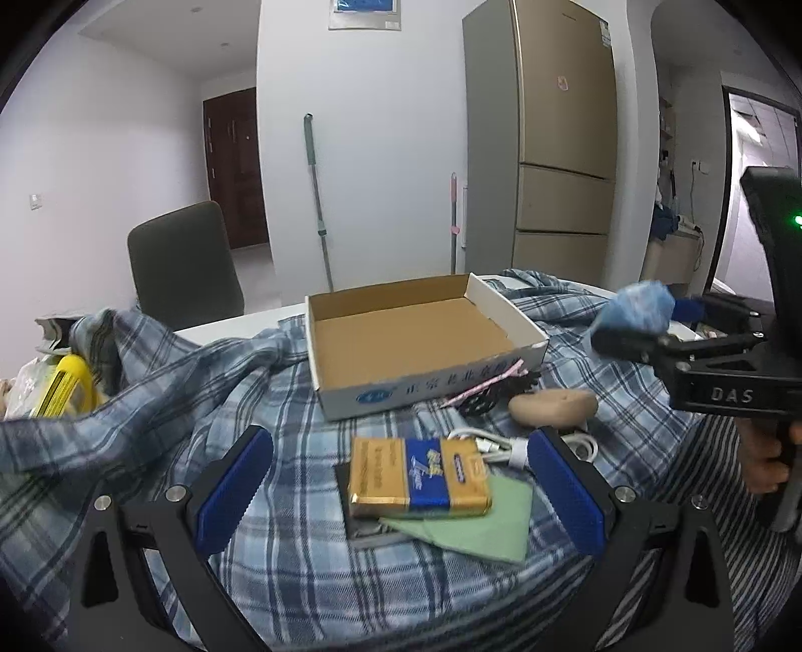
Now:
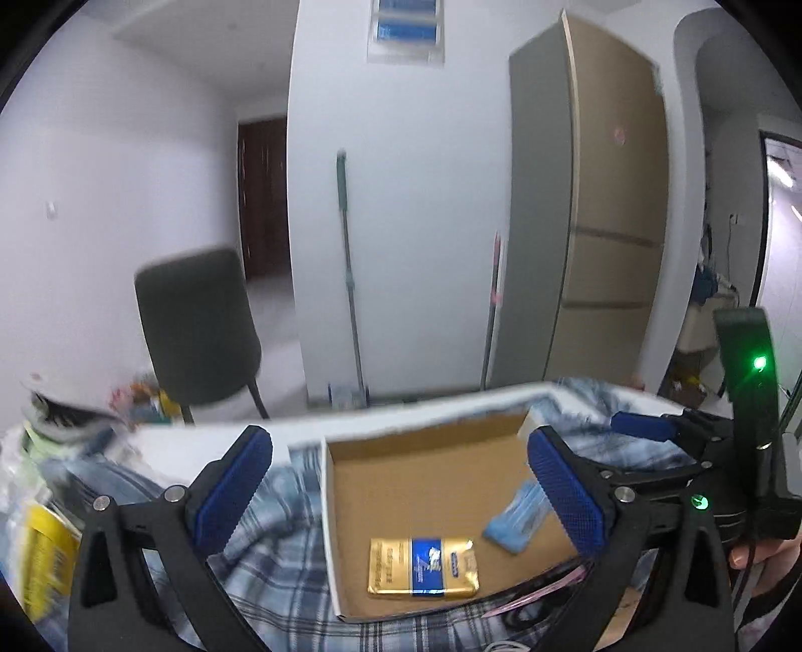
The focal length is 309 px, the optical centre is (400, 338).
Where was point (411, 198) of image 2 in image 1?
[374, 150]
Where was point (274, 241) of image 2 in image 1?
[246, 211]
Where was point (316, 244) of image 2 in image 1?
[289, 198]
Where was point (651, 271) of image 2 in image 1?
[604, 202]
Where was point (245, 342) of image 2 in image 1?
[230, 289]
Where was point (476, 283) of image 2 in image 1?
[440, 223]
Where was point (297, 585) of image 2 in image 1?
[286, 400]
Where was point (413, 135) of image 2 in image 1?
[373, 94]
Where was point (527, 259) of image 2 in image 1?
[484, 197]
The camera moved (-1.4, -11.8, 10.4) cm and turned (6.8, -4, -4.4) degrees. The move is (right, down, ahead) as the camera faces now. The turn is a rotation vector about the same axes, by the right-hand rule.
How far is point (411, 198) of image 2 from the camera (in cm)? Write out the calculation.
In image 1: (374, 150)
Lens distortion: too large to triangulate
Depth ≈ 117.1 cm
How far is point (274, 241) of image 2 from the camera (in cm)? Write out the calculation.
In image 1: (246, 211)
Lens distortion: too large to triangulate
Depth ≈ 354.8 cm
